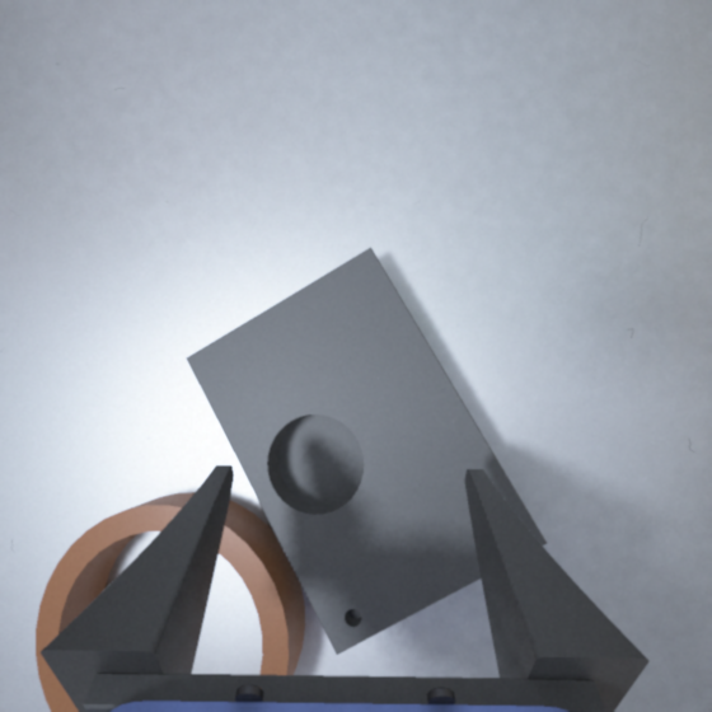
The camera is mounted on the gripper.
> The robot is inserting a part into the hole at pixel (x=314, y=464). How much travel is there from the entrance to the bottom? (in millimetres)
14
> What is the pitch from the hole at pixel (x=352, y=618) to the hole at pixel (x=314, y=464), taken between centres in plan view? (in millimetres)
54
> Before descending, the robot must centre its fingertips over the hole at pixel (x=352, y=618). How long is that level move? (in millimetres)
54
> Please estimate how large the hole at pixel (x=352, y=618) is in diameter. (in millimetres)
6
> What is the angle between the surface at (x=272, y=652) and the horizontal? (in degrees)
0
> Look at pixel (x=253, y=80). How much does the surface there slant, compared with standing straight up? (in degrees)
90
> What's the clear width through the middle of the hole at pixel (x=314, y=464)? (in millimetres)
36
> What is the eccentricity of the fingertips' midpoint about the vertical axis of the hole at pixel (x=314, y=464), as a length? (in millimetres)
17
